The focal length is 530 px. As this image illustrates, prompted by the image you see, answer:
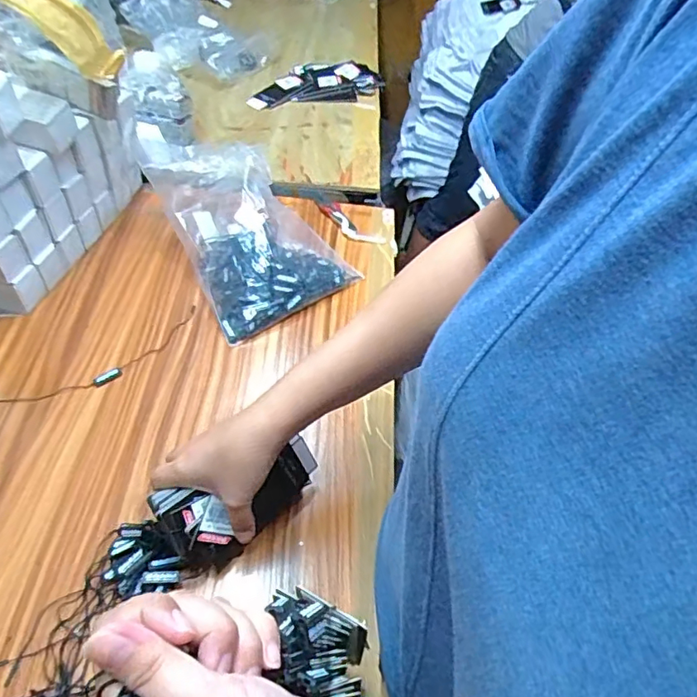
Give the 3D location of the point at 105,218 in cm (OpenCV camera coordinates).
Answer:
(-31.1, -16.4, 69.9)

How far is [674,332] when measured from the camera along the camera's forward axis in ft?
0.504

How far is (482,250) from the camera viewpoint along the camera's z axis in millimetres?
373

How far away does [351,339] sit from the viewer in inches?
15.29

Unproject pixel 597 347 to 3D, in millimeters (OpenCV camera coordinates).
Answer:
(80, 0, 173)

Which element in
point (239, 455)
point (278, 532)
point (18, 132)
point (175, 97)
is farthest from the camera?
point (175, 97)

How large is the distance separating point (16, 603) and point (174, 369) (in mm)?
253

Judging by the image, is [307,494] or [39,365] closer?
[307,494]

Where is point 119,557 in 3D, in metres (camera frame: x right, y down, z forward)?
(-0.184, 0.169, 0.418)

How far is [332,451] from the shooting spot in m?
0.520

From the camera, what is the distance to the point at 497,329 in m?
0.199

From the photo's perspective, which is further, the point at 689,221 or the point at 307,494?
the point at 307,494

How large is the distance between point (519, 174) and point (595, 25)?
0.071 metres

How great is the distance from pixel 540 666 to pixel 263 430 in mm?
260

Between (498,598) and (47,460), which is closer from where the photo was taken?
(498,598)

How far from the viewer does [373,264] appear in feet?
2.352

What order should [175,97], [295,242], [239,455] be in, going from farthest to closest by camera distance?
[175,97]
[295,242]
[239,455]

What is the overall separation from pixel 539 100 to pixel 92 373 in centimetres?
48.7

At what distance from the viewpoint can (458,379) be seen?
0.207 metres

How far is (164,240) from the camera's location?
0.699m

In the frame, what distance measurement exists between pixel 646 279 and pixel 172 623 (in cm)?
19.8

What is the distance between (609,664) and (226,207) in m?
0.685

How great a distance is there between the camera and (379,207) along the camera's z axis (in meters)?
0.810
